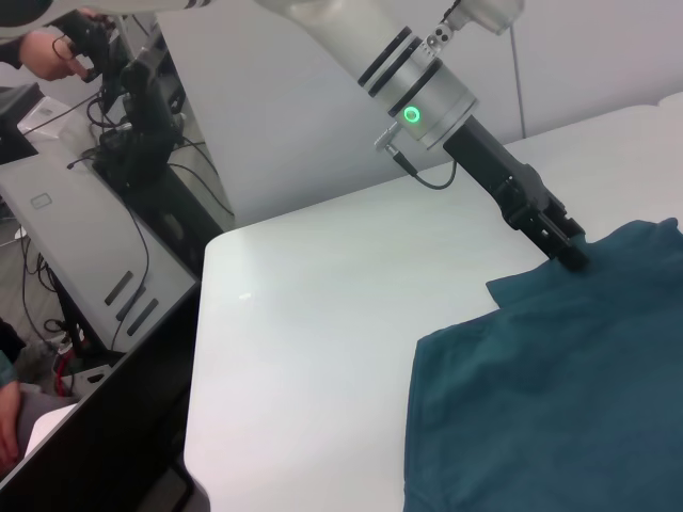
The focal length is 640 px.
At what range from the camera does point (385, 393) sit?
1.680ft

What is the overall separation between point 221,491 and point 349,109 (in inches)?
19.39

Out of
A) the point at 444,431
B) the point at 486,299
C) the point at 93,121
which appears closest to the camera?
the point at 444,431

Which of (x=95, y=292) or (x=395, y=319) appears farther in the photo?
(x=95, y=292)

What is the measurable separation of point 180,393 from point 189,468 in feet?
0.94

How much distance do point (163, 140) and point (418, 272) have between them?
3.583ft

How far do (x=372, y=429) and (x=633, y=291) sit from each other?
0.24 metres

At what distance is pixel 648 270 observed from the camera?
0.55m

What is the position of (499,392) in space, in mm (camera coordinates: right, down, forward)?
(112, 98, 477)

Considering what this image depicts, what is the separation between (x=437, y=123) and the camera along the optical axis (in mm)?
517

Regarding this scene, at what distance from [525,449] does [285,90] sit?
1.709ft

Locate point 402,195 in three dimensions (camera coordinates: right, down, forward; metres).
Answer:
(0.068, -0.078, 0.796)

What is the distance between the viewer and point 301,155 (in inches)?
32.75

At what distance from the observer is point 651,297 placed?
521 mm

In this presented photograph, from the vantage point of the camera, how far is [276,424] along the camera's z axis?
515 mm

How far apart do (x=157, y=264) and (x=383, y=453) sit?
1.51 metres

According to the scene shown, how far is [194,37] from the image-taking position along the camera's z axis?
744mm

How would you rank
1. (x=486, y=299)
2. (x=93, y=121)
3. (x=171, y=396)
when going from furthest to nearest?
1. (x=93, y=121)
2. (x=171, y=396)
3. (x=486, y=299)

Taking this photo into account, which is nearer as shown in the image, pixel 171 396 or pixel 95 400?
pixel 95 400

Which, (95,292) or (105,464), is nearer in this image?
(105,464)

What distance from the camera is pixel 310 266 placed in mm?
711

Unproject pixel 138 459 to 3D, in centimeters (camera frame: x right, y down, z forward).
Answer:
(-23.3, 22.3, 72.5)

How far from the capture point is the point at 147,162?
1684mm
